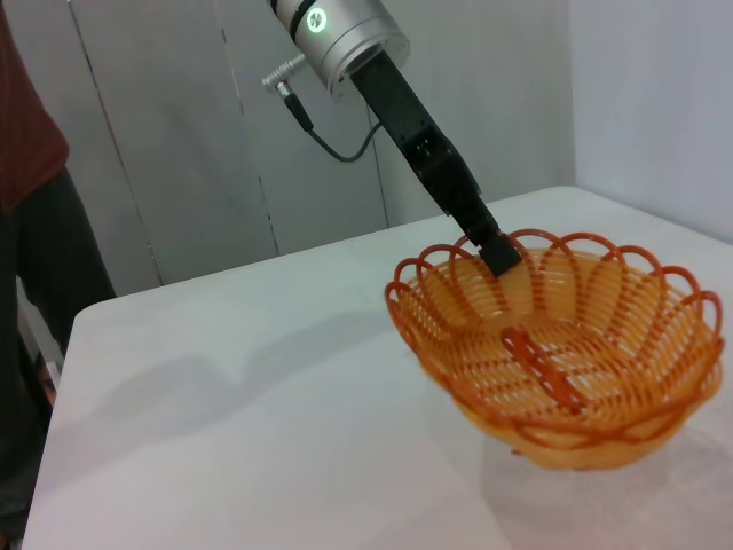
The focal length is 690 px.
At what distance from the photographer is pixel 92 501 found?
44.4 cm

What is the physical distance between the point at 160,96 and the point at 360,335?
166.0 cm

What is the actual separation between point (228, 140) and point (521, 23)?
1169 millimetres

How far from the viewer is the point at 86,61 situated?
1.99 metres

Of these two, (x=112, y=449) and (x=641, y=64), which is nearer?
(x=112, y=449)

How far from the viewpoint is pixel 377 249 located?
0.79 meters

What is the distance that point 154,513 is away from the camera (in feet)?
1.39

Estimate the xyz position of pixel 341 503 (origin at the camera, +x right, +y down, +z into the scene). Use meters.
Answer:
(-0.019, 0.133, 0.410)

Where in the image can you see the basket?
(561, 356)

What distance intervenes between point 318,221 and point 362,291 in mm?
1545

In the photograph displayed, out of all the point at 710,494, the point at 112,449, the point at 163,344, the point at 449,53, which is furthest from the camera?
the point at 449,53

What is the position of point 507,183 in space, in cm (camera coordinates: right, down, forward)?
(25.0, -17.4, 129.6)

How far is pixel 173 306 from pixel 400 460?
364mm

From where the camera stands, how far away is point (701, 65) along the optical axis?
65.0 cm

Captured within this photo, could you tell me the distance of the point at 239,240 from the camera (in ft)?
7.30

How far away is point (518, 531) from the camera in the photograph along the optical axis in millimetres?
374

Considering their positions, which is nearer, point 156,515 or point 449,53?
point 156,515

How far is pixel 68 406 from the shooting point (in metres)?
0.56
